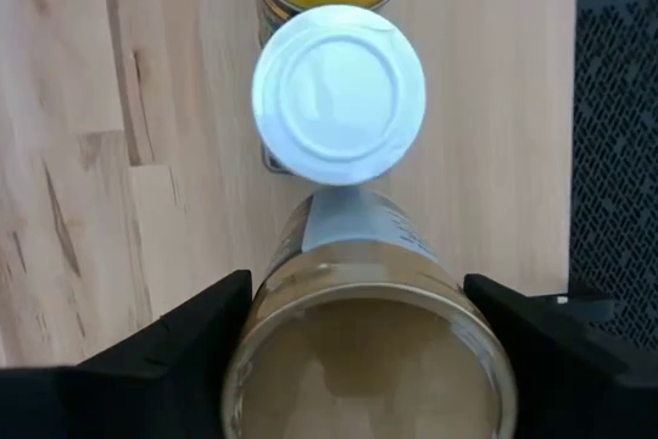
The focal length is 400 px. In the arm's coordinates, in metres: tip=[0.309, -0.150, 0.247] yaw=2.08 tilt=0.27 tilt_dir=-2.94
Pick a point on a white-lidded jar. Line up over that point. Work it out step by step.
White-lidded jar: at (339, 94)
Going straight down, the gripper lands at: (361, 290)
Gap right in the image: about -0.007 m
Gap up in the image: about 0.052 m
Image right, in the arm's axes = (cos(yaw), sin(yaw)) = (cos(2.08), sin(2.08)) = (-0.487, 0.873)
Image up, in the arm's axes = (-sin(yaw), cos(yaw)) = (-0.873, -0.487)
Move = gap right * image right + gap up * image up = -0.007 * (-0.487, 0.873) + 0.052 * (-0.873, -0.487) = (-0.042, -0.031) m
Target = tip + move = (0.309, -0.150) + (-0.042, -0.031) = (0.267, -0.181) m
Distance to move = sqrt((-0.042)^2 + (-0.031)^2) = 0.052 m
Lined up to begin with (within 0.02 m)? 0.052 >= 0.02, so no
